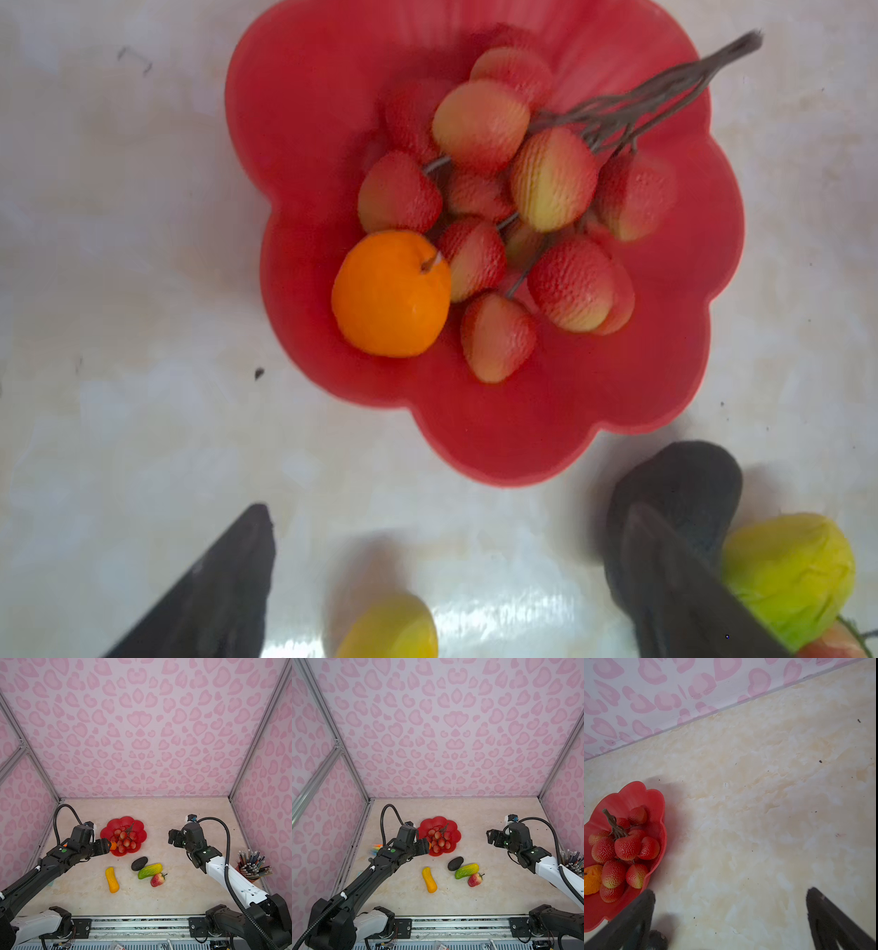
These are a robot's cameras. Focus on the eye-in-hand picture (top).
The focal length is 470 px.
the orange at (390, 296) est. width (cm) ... 4.7
